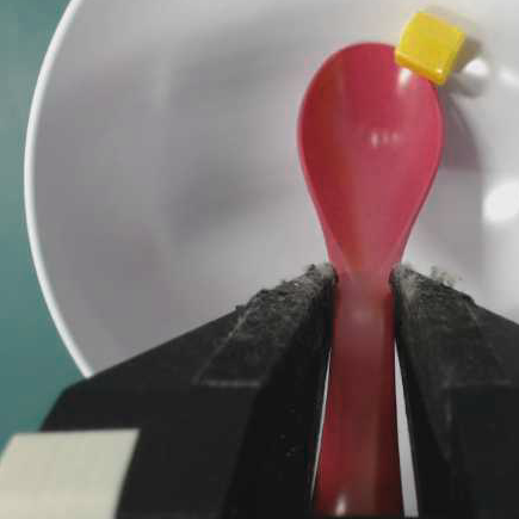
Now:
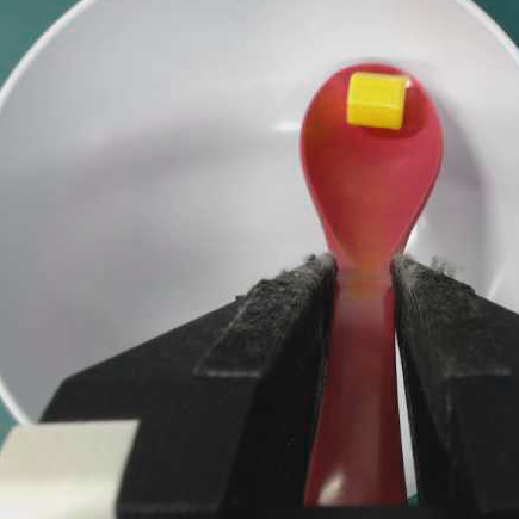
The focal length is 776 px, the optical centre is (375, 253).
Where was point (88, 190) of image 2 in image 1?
[154, 104]
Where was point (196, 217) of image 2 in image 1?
[270, 130]
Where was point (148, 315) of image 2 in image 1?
[219, 238]
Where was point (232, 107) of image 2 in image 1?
[311, 7]
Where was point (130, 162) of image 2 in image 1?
[199, 71]
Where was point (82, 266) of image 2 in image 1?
[150, 188]
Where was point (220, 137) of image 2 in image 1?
[297, 41]
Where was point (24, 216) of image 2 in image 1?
[86, 138]
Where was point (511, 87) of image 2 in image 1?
out of view
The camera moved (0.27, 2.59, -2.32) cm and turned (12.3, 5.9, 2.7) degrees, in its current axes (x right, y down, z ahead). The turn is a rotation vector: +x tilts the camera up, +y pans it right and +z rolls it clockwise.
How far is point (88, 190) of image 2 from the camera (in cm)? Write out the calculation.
Same point in image 1: (154, 104)
Lens distortion: small
Without the rotation = (154, 104) rotated by (-12.3, -5.9, -2.7) degrees = (66, 283)
Parallax in y = 283 − 190 = 93 px
Pixels from centre = 283 − 253 = 30 px
Depth = (focal length × move down − pixels from centre × move ahead) ÷ parallax = (776 × 2.59 − 30 × (-2.32)) ÷ 93 = (2009.84 − (-69.6)) ÷ 93 = 2079.44 ÷ 93 = 22.4 cm
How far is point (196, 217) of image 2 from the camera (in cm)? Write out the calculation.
Same point in image 1: (270, 130)
Lens distortion: small
Without the rotation = (270, 130) rotated by (-12.3, -5.9, -2.7) degrees = (187, 304)
Parallax in y = 304 − 217 = 87 px
Pixels from centre = 304 − 253 = 51 px
Depth = (focal length × move down − pixels from centre × move ahead) ÷ parallax = (776 × 2.59 − 51 × (-2.32)) ÷ 87 = (2009.84 − (-118.32)) ÷ 87 = 2128.16 ÷ 87 = 24.5 cm
